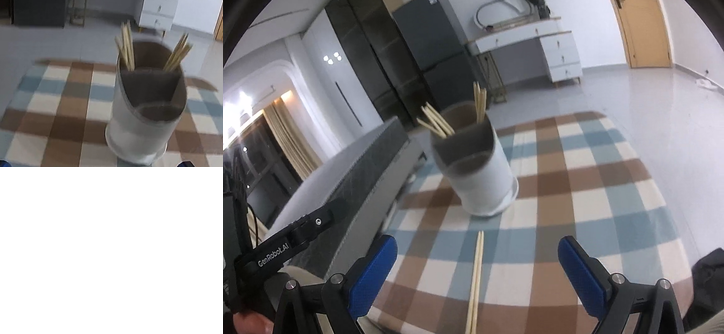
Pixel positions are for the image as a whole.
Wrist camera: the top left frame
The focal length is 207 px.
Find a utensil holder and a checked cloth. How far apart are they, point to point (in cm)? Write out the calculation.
Utensil holder: at (145, 114), depth ≈ 28.4 cm
Checked cloth: at (59, 134), depth ≈ 37.3 cm
Gap across the image ≈ 13.9 cm
Depth gap = 37.3 − 28.4 = 8.9 cm
Distance = √(gap across the image² + depth gap²) = √(13.9² + 8.9²) = 16.5 cm
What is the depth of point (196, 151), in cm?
37.1
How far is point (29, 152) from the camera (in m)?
0.332
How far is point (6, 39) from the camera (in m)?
1.497
